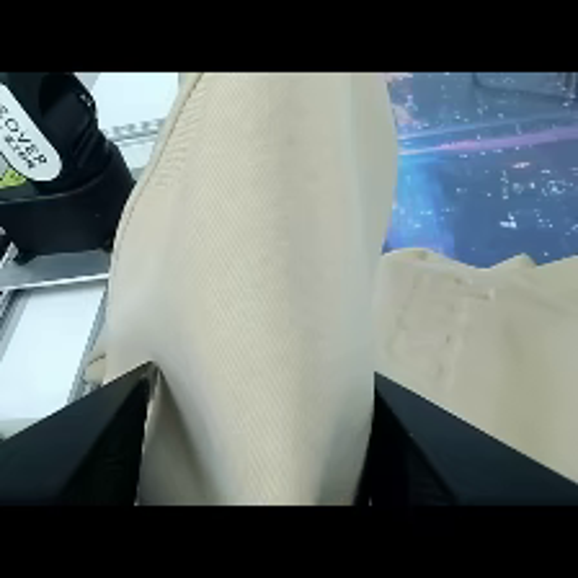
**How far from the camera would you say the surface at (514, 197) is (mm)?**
approx. 535 millimetres

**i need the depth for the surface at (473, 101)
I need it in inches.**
approx. 26 inches

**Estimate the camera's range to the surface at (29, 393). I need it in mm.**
approx. 527 millimetres

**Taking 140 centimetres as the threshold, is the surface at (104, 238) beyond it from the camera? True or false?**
false

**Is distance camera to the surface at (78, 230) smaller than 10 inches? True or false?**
false

